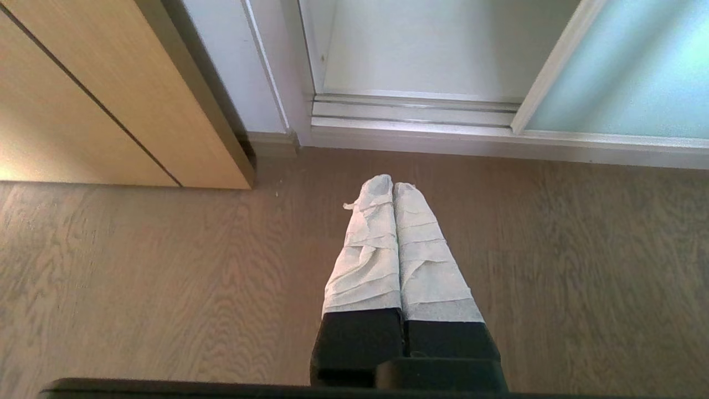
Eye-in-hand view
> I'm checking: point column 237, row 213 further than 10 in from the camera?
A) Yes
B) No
A
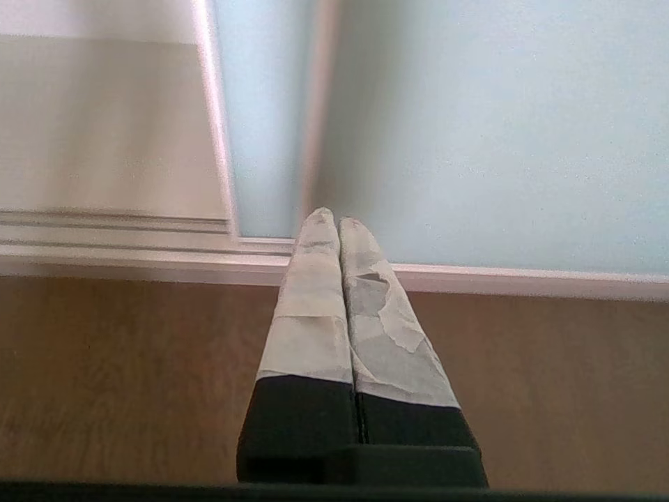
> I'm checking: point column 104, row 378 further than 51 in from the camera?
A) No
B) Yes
A
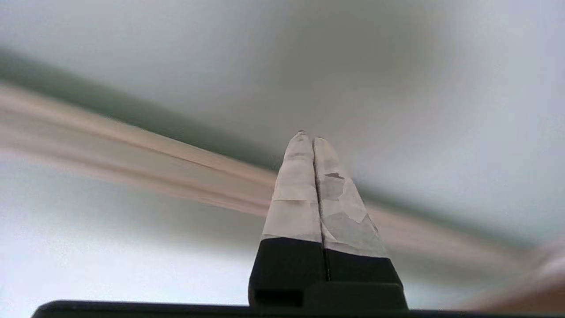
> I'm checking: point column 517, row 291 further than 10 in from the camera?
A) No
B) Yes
B
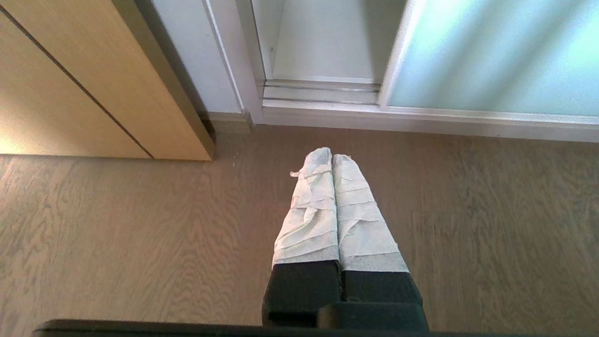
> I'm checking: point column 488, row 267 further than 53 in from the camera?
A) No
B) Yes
A
